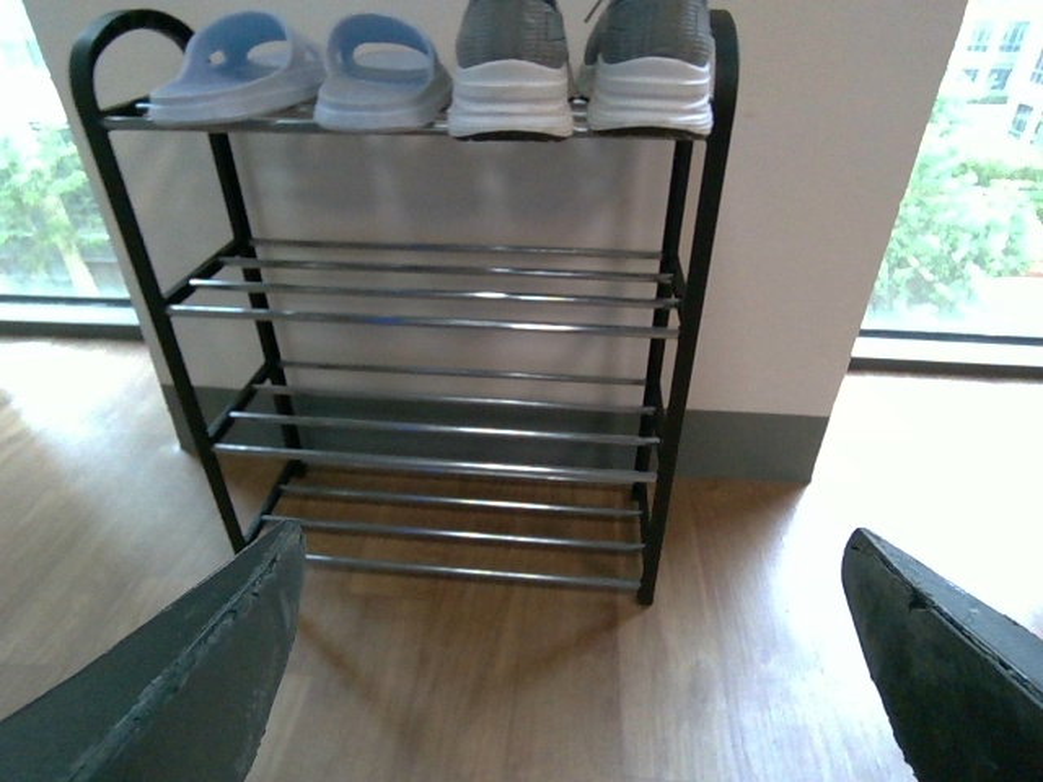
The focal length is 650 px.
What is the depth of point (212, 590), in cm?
8.0
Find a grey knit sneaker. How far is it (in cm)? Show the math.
Position in the image: (512, 49)
Edges: (458, 69), (567, 69)
Span in the image = 567 - 458 = 109 px
Physical span ≈ 7.8 cm
Distance from the camera = focal length · physical span / span in the image = 650 · 7.8 / 109 = 46.5 cm
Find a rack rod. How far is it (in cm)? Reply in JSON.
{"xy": [349, 528], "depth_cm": 80.4}
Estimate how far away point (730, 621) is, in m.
0.708
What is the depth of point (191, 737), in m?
0.071
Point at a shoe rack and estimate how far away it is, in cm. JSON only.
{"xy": [592, 509], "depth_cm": 82.4}
